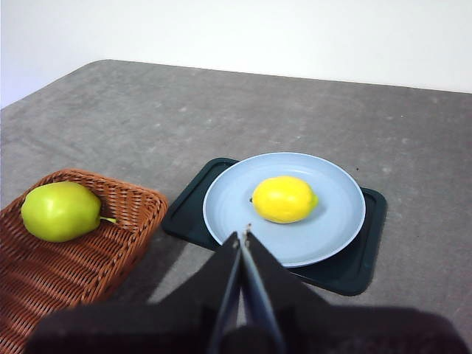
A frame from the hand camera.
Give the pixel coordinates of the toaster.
Toaster not found.
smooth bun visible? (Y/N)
N.
Locate the black tray with one point.
354,268
The lemon: how wide, in mm?
Around 80 millimetres.
